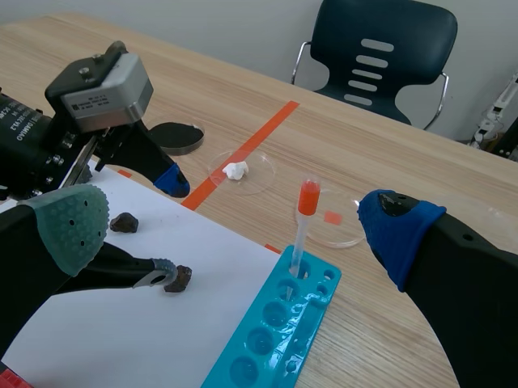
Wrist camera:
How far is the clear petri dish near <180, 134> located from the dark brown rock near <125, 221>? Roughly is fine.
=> 19cm
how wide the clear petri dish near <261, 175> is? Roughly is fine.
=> 9cm
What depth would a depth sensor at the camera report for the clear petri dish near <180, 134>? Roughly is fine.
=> 48cm
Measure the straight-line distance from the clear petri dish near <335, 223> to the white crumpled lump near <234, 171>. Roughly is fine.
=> 15cm
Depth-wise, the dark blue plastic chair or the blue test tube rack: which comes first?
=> The blue test tube rack
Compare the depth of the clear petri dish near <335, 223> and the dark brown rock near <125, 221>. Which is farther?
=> The clear petri dish
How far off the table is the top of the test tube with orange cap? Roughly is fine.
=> 15cm
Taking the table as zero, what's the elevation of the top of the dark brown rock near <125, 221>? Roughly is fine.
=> 2cm
